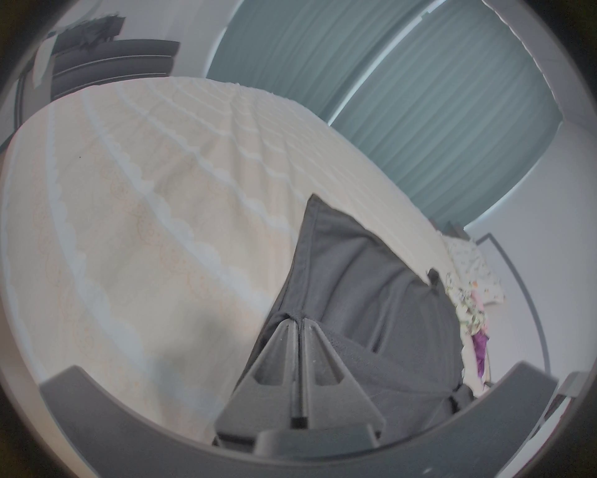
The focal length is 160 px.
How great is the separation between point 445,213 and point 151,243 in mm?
2114

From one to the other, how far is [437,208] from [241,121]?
6.254 ft

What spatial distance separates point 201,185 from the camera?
0.464ft

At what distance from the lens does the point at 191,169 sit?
14.4cm

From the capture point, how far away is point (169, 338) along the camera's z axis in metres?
0.069

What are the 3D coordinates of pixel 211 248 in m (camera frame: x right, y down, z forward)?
(-0.067, 0.007, 0.116)

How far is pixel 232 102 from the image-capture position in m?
0.317

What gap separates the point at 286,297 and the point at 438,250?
1.025 metres

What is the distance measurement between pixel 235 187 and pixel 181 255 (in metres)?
0.093

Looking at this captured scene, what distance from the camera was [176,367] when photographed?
62 millimetres

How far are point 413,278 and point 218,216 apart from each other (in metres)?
0.328

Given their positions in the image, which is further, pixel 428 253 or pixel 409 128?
pixel 409 128

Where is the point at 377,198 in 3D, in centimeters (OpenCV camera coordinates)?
(25.5, -13.2, 47.8)

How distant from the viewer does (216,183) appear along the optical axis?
15.3 centimetres

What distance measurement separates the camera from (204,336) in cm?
8.1

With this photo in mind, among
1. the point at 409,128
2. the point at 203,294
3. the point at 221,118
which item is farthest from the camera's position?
the point at 409,128

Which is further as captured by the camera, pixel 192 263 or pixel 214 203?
pixel 214 203

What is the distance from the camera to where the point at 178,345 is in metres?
0.070

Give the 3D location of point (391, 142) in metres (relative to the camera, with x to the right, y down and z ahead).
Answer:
(0.824, -0.850, 1.167)

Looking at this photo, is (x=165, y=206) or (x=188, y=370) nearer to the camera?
(x=188, y=370)

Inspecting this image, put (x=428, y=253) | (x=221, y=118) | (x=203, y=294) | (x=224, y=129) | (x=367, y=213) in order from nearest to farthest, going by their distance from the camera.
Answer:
(x=203, y=294), (x=224, y=129), (x=221, y=118), (x=367, y=213), (x=428, y=253)

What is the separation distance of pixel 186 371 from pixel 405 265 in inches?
13.44

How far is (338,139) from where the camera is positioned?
0.754 metres
